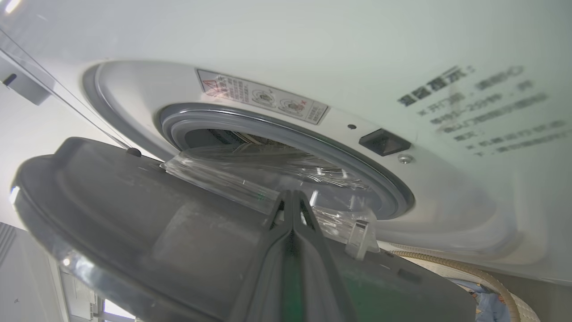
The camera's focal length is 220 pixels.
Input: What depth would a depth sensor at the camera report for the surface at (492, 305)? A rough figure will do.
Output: ~0.34m
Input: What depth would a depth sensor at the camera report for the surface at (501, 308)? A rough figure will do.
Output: ~0.33m
